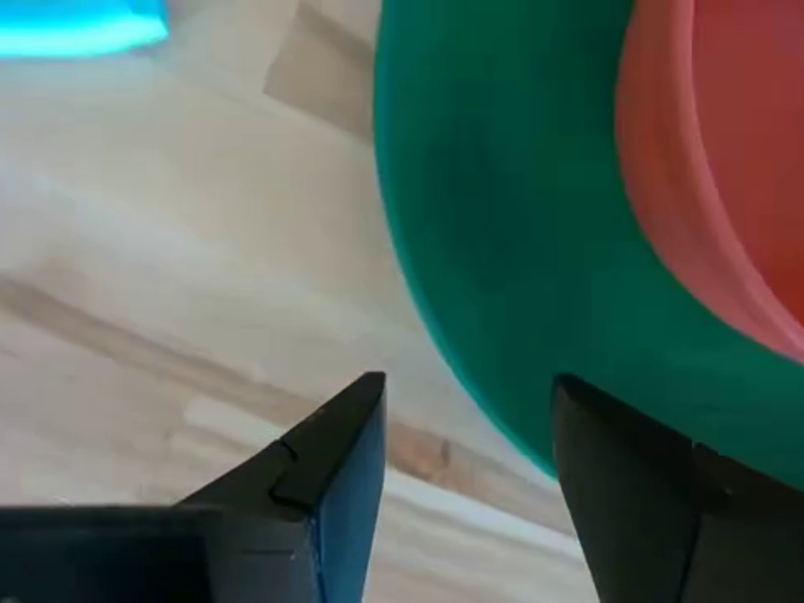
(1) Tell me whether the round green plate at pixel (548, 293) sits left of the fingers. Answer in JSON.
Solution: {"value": false}
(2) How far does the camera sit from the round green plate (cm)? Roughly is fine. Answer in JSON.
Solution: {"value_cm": 18}
